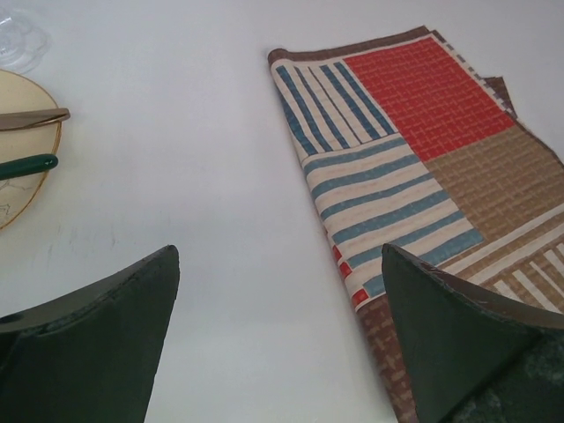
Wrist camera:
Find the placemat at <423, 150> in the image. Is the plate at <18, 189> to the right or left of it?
left

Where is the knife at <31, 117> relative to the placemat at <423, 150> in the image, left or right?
left

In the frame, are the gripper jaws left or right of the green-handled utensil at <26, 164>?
right

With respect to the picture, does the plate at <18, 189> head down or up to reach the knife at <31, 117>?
up

